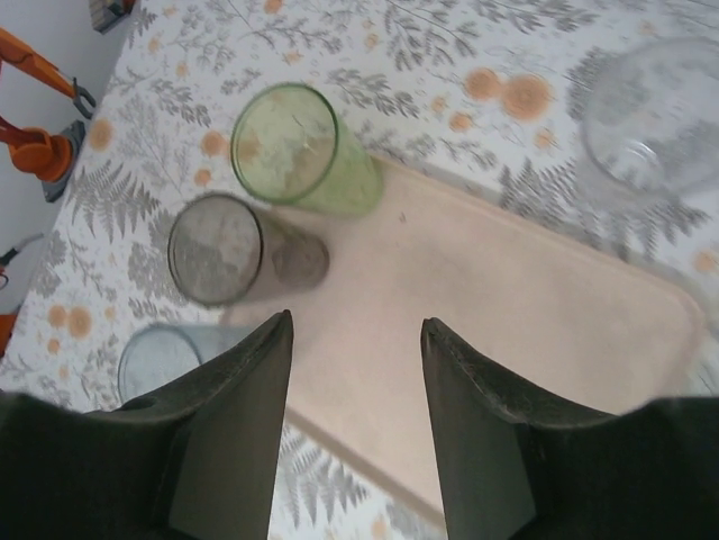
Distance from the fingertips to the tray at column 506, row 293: twenty-six centimetres.
